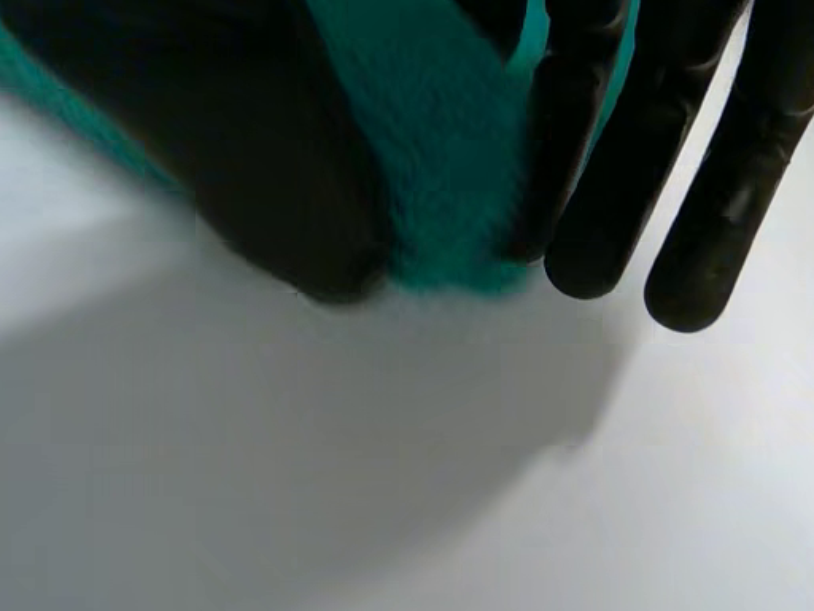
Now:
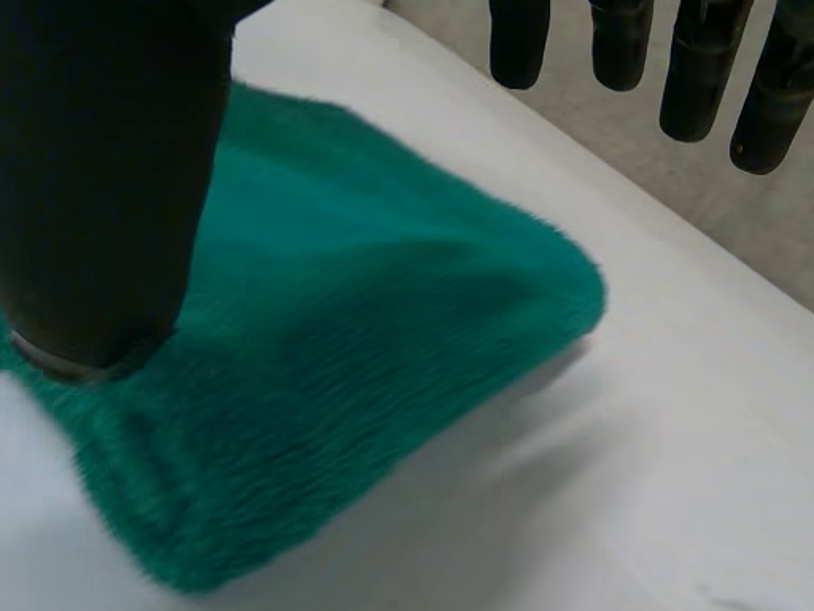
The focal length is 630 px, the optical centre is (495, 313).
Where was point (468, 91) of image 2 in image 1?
out of view
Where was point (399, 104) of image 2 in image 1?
out of view
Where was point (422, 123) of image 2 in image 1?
out of view
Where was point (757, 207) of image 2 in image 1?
out of view
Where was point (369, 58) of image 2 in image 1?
out of view
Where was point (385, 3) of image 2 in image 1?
out of view
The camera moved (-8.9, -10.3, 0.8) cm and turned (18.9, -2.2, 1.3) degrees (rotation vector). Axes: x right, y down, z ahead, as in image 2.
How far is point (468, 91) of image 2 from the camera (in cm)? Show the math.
Same point in image 1: out of view, so can't triangulate
Depth ≈ 70.1 cm
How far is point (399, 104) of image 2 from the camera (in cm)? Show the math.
Same point in image 1: out of view, so can't triangulate
Depth ≈ 51.2 cm
